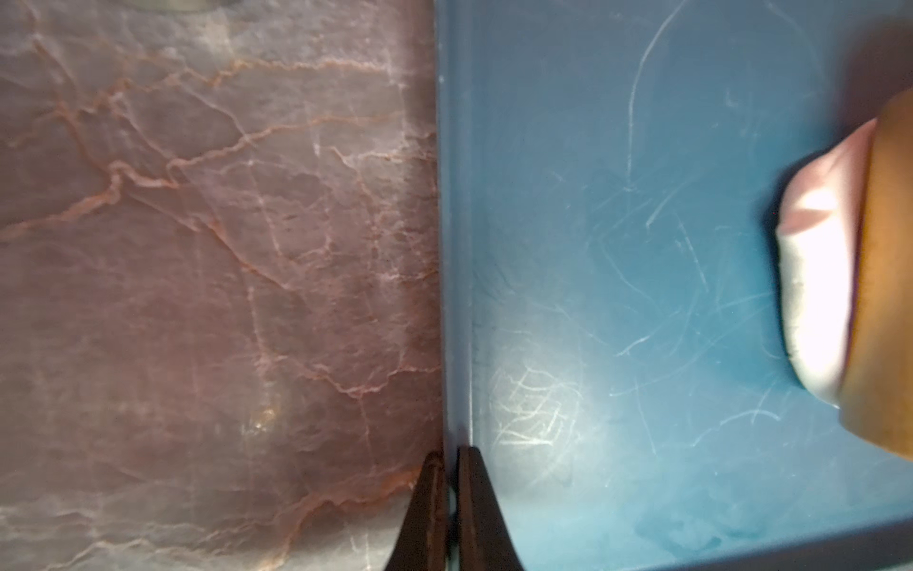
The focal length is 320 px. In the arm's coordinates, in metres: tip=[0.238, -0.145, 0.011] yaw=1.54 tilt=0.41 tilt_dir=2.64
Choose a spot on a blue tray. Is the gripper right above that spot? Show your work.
Blue tray: at (632, 122)
Going straight down, the gripper lands at: (452, 460)
Gap right in the picture ≈ 0.052 m
Gap up in the picture ≈ 0.093 m
Picture right, in the arm's axes = (cos(yaw), sin(yaw)) = (cos(1.54), sin(1.54)) = (0.031, 1.000)
Picture up, in the arm's axes = (-sin(yaw), cos(yaw)) = (-1.000, 0.031)
Move = gap right × picture right + gap up × picture up = 0.052 × (0.031, 1.000) + 0.093 × (-1.000, 0.031) = (-0.091, 0.055) m
New position = tip + move = (0.238, -0.145) + (-0.091, 0.055) = (0.147, -0.090) m
Length of the move = √((-0.091)² + 0.055²) = 0.106 m
Lined up (within 0.02 m)? 0.106 ≥ 0.02, so no
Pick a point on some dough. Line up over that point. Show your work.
Dough: at (819, 207)
Going straight down, the gripper lands at: (452, 460)
Gap right in the picture ≈ 0.107 m
Gap up in the picture ≈ 0.070 m
Picture right, in the arm's axes = (cos(yaw), sin(yaw)) = (cos(1.54), sin(1.54)) = (0.031, 1.000)
Picture up, in the arm's axes = (-sin(yaw), cos(yaw)) = (-1.000, 0.031)
Move = gap right × picture right + gap up × picture up = 0.107 × (0.031, 1.000) + 0.070 × (-1.000, 0.031) = (-0.067, 0.109) m
New position = tip + move = (0.238, -0.145) + (-0.067, 0.109) = (0.171, -0.036) m
Length of the move = √((-0.067)² + 0.109²) = 0.128 m
Already lined up (within 0.02 m)? 0.128 ≥ 0.02, so no
